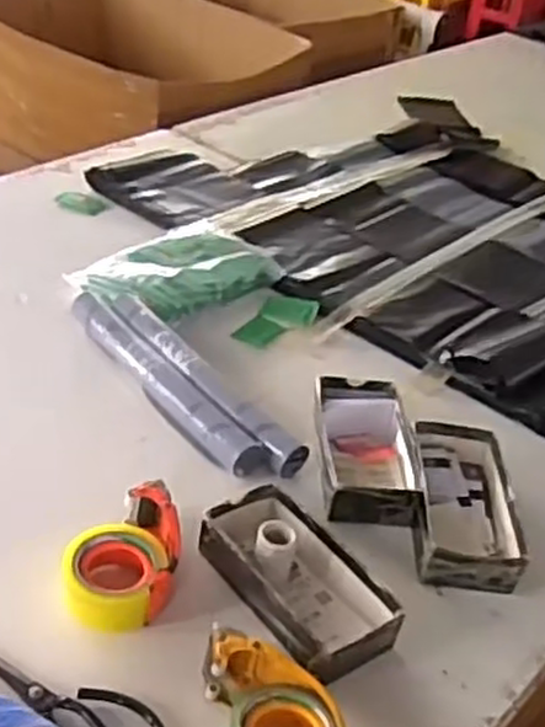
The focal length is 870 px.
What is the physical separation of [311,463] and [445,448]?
179 millimetres

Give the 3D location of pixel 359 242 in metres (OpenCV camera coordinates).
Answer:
(0.150, -0.205, 1.581)

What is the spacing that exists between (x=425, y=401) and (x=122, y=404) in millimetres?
416

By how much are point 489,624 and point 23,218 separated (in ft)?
3.32

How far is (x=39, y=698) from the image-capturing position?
0.74m

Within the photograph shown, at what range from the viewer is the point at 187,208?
5.290 feet

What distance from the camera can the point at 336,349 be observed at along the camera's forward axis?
1320 mm

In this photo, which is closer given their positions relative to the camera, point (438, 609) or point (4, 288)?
point (438, 609)

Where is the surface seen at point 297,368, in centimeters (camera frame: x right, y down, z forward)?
(3.5, 0.9, 128.1)

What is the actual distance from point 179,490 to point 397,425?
29.5 cm

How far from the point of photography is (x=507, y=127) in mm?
2325

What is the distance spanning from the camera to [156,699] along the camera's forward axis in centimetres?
77.2

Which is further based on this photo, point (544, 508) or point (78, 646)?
point (544, 508)

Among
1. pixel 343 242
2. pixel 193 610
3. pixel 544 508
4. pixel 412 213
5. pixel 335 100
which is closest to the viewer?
pixel 193 610

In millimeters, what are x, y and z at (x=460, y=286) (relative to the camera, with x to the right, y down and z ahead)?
(309, -123, 1503)

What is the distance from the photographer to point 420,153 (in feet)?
6.35

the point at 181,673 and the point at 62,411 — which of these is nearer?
the point at 181,673

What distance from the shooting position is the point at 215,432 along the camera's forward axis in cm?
105.0

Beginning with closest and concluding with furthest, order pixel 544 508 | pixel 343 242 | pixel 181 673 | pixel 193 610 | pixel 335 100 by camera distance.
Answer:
pixel 181 673 → pixel 193 610 → pixel 544 508 → pixel 343 242 → pixel 335 100

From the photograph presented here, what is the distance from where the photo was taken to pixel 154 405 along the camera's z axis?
3.648 feet

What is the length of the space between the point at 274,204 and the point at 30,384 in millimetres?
660

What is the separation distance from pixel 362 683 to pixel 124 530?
281 millimetres

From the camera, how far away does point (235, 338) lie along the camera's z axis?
132.3 centimetres
